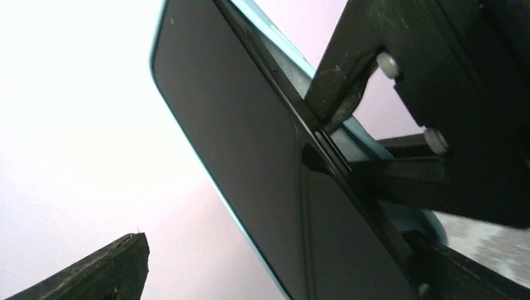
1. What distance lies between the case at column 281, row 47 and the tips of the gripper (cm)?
about 7.1 cm
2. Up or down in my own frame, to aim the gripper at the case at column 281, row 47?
up
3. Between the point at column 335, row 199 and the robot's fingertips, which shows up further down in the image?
the robot's fingertips
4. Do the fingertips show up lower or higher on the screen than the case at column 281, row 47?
lower
